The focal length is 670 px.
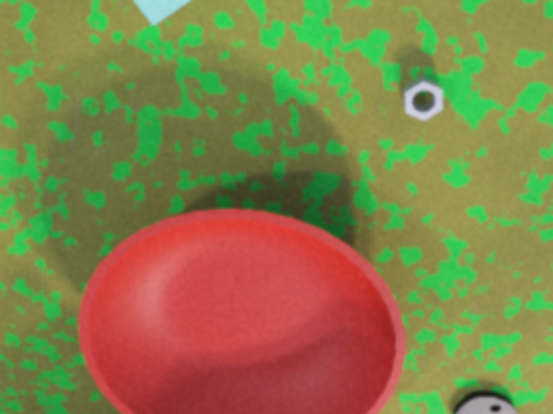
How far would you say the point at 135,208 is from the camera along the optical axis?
207mm

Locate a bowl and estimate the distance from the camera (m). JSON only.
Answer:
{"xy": [243, 334], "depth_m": 0.224}

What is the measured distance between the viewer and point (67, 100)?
19.1cm

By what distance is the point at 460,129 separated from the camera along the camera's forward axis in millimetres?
186

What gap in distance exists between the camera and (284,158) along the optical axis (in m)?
0.195

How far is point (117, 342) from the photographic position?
0.708 ft

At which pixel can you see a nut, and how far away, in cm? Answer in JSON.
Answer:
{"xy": [429, 106], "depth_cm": 18.1}

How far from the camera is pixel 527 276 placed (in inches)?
8.25

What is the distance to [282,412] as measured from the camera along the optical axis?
23.0cm

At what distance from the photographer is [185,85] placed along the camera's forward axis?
7.33 inches

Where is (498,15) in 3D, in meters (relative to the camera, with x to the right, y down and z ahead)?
(0.057, -0.049, 0.170)
